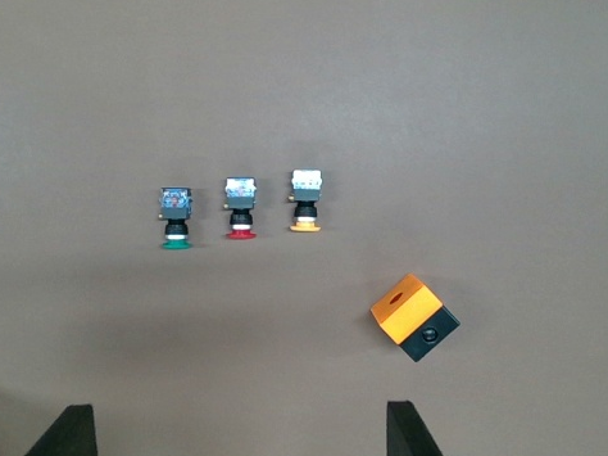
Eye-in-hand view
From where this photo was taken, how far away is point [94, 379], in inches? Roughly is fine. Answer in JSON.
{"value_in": 27}
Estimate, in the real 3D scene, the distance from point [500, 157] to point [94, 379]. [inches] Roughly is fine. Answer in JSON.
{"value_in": 25}
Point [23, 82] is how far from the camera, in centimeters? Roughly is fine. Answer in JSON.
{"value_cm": 63}
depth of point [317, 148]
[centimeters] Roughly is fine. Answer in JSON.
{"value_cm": 65}
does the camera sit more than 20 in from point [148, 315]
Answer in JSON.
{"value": true}
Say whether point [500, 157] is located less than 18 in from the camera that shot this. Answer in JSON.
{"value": false}
